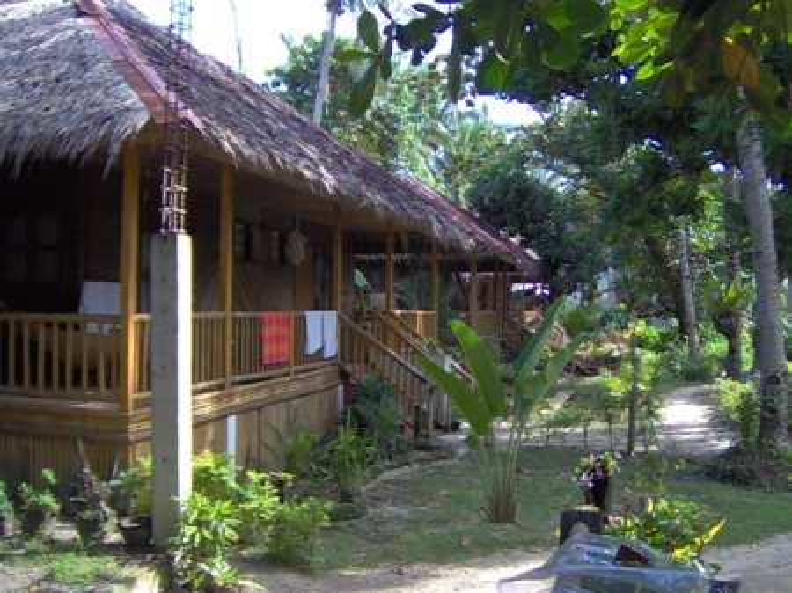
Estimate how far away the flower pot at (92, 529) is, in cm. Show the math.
Endpoints: (74, 522), (106, 522)
Physical span ≈ 22.7 cm
Span in the image = 106 - 74 = 32 px
Focal length ≈ 760 px
Depth = focal length * physical span / span in the image = 760 * 22.7 / 32 = 539.1 cm
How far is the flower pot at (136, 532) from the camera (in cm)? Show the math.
Endpoints: (118, 527), (151, 527)
Physical span ≈ 22.7 cm
Span in the image = 151 - 118 = 33 px
Depth = focal length * physical span / span in the image = 760 * 22.7 / 33 = 522.8 cm
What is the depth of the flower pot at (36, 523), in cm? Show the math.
Endpoints: (20, 519), (53, 519)
Physical span ≈ 23.9 cm
Span in the image = 53 - 20 = 33 px
Depth = focal length * physical span / span in the image = 760 * 23.9 / 33 = 550.4 cm
